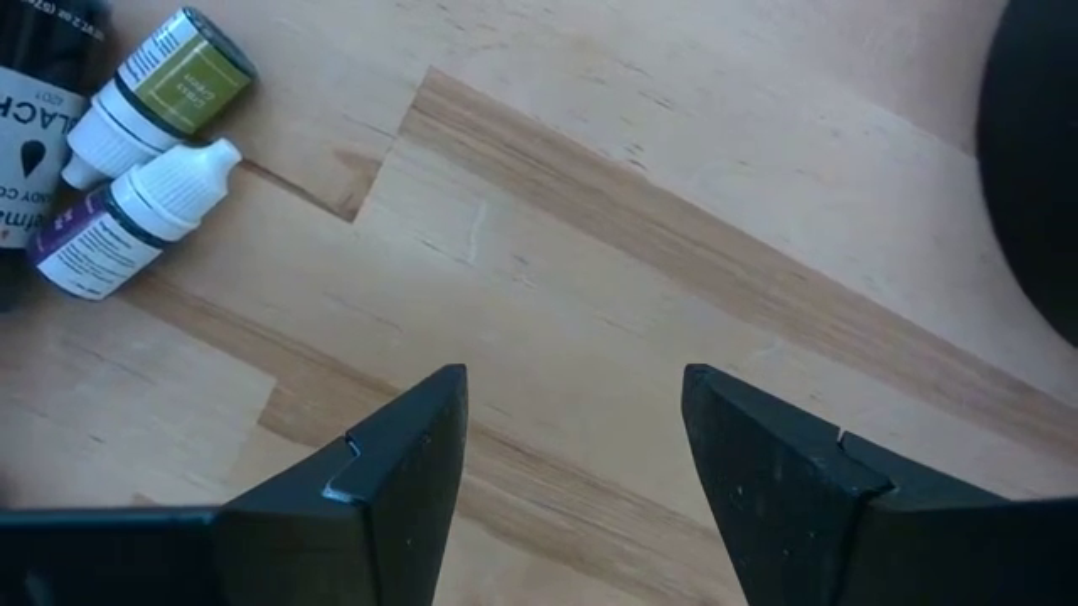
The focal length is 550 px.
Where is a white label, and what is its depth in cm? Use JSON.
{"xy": [103, 255], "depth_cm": 12.0}
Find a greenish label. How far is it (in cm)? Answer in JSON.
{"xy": [189, 90], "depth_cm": 12.0}
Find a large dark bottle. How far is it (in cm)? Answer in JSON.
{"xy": [51, 31], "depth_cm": 11.2}
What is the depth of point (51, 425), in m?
0.139
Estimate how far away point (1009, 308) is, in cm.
14.2
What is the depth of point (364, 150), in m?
0.136
